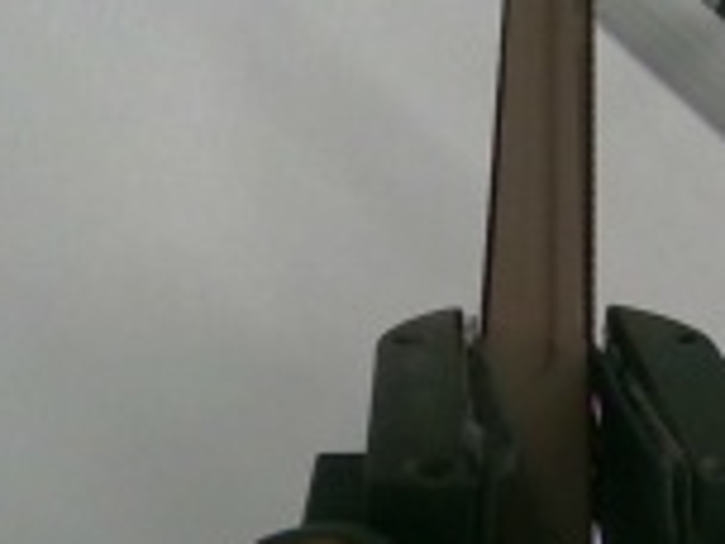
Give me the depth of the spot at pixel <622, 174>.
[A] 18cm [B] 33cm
[A] 18cm
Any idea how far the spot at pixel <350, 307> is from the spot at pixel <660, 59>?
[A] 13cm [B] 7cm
[B] 7cm
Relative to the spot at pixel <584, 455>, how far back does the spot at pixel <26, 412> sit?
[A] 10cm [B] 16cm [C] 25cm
[A] 10cm
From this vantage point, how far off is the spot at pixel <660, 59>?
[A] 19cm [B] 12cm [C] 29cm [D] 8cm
[A] 19cm
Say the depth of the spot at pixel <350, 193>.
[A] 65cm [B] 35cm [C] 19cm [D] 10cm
[C] 19cm
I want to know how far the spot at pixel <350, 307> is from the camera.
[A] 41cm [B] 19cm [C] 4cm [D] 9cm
[B] 19cm
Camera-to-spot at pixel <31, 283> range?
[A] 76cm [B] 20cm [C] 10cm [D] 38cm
[B] 20cm
